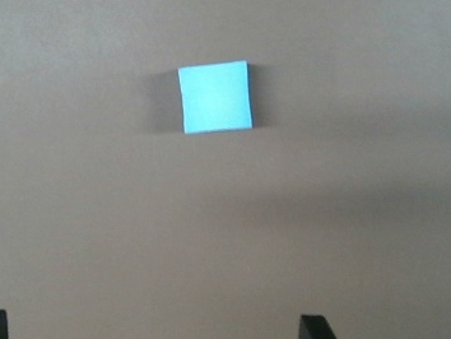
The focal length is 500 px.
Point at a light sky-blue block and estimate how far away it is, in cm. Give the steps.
Location: (215, 102)
Edges: (212, 64), (218, 131)
Apparent span = sqrt((218 - 212)^2 + (131 - 64)^2) = 67 px
True span: about 5.9 cm
Depth = focal length * true span / apparent span = 500 * 5.9 / 67 = 44.0 cm
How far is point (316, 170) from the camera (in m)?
0.504
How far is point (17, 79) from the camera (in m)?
0.504
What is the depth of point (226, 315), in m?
0.532
